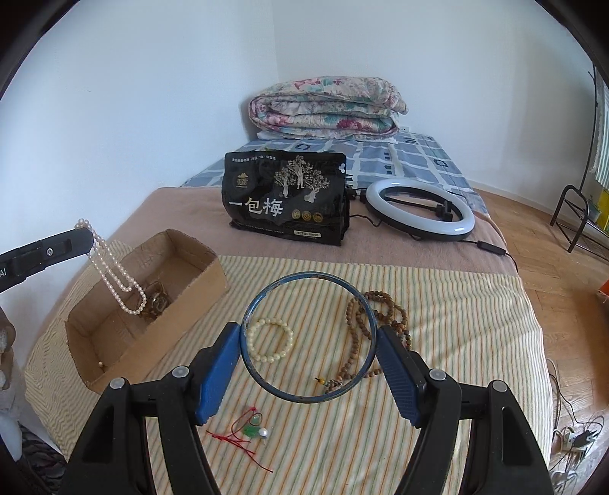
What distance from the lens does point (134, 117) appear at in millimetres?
454

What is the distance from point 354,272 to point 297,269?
0.086m

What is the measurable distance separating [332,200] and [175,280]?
285 mm

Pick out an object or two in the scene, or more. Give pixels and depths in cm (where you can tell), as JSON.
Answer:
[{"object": "red-string jade pendant", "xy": [249, 428]}, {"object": "cream bead bracelet", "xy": [270, 339]}, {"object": "folded floral quilt", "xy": [324, 109], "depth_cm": 90.6}, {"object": "dark blue bangle", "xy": [308, 274]}, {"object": "white ring light", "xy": [419, 209]}, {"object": "black snack bag", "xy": [287, 200], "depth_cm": 38.6}]

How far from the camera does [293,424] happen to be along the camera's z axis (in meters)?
0.195

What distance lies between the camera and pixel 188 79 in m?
0.586

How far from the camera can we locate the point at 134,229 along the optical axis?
0.493 metres

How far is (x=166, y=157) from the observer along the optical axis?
25.27 inches

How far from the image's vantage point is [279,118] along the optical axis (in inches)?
37.95

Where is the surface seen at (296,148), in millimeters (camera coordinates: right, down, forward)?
(-43, -487, 897)

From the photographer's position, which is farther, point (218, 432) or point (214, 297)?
point (214, 297)

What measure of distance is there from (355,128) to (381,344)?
3.545 ft

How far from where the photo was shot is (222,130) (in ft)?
2.896

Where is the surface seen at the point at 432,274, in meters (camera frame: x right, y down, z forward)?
(0.194, 0.016, 0.325)

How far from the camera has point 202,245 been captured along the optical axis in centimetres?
31.4

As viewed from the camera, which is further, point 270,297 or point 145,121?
point 145,121

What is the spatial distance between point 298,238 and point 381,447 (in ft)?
1.128

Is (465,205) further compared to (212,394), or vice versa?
(465,205)
